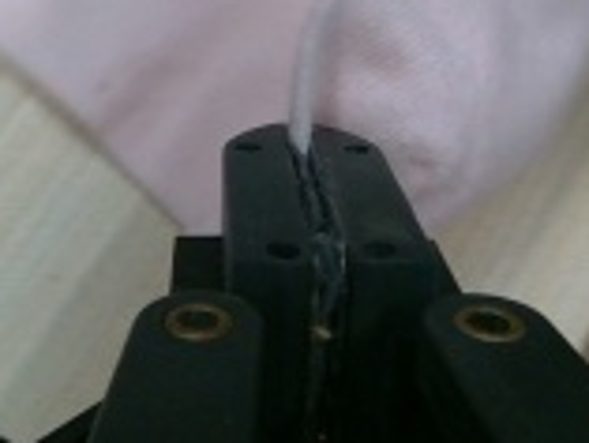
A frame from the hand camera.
Relative to the camera, pixel (309, 125) sits at a depth of 4.2 inches.
As far as I can tell, pixel (414, 414) is 3.2 inches from the camera.
Looking at pixel (467, 16) and pixel (208, 279), what sits nearer the lens is pixel (208, 279).
Measured from the camera, pixel (332, 437) is 3.3 inches away.
